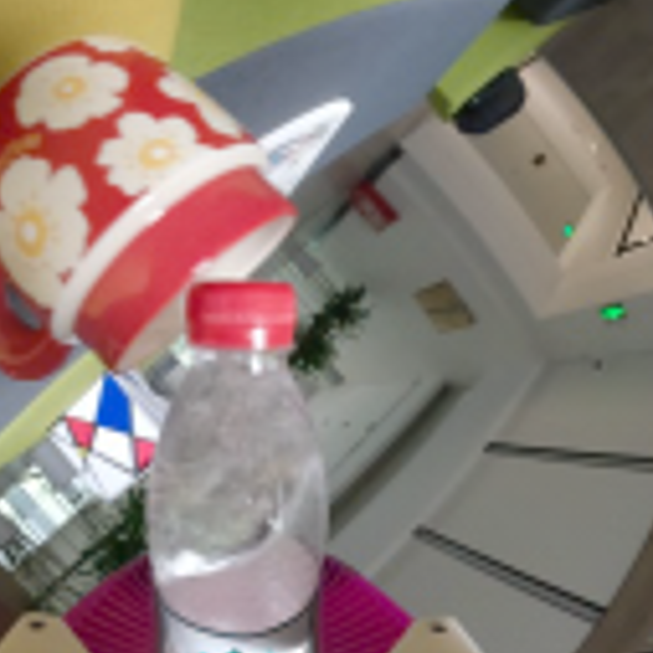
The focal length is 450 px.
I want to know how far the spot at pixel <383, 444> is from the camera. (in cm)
631.2
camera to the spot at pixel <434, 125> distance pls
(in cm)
453.9
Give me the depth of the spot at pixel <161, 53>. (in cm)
16.0
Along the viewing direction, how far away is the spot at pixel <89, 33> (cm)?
10.7
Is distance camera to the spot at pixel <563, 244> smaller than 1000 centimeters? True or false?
True.
